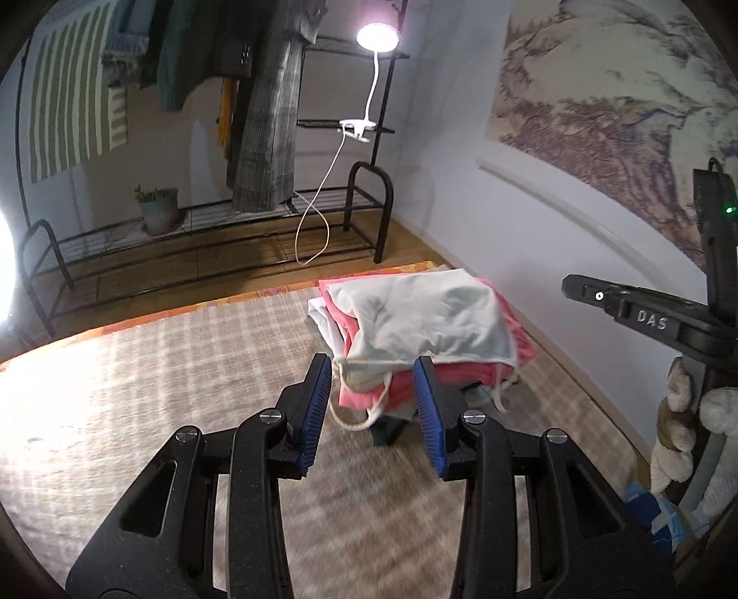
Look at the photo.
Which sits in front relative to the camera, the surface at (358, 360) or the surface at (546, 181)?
the surface at (358, 360)

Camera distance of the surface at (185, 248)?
101.9 centimetres

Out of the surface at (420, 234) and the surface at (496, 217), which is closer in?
the surface at (496, 217)

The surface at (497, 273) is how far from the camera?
107.1 centimetres

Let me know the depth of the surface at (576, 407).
35.6 centimetres

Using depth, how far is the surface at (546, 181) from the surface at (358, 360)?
89.4 centimetres

